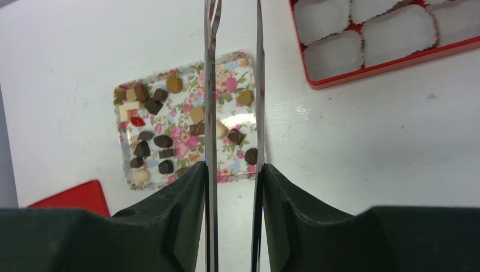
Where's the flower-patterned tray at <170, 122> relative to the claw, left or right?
Left
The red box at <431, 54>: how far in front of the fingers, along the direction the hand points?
180 mm
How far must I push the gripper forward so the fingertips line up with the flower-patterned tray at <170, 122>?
237 mm
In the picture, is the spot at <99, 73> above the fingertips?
Yes
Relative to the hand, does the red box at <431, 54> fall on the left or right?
Right
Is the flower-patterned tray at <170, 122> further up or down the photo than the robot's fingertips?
Up
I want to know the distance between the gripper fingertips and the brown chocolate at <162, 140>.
338 mm
